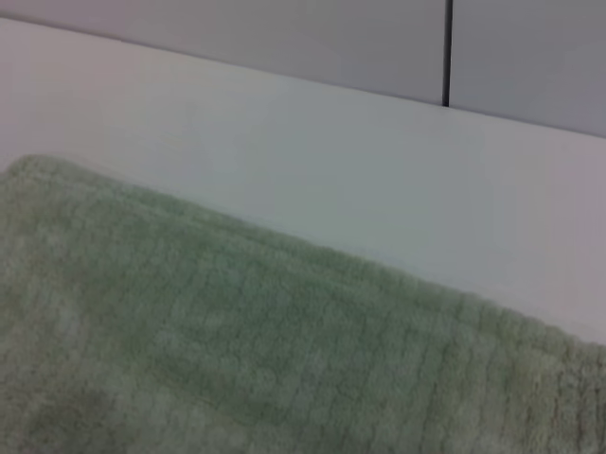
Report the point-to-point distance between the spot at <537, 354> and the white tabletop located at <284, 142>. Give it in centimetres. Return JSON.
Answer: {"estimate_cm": 18}
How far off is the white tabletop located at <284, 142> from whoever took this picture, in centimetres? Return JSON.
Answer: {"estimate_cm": 33}
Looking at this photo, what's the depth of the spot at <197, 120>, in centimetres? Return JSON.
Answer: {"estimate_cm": 35}
